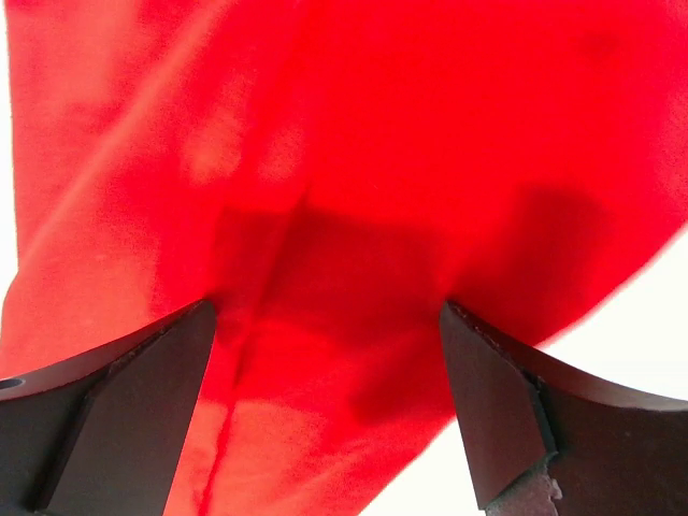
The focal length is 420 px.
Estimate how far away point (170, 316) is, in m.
0.123
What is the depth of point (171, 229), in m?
0.142
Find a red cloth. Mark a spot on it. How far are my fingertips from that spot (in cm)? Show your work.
Where the fingertips would meet: pixel (326, 311), depth ≈ 14.9 cm
Red cloth: pixel (330, 167), depth ≈ 12.8 cm
Forward = object depth − fingertip depth = 12.8 − 14.9 = -2.1 cm
Right of the fingertips ≈ 0.2 cm
Down from the fingertips ≈ -4.6 cm
Total distance = √(forward² + right² + down²) = √((-2.1)² + 0.2² + (-4.6)²) = 5.1 cm
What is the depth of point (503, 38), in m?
0.106
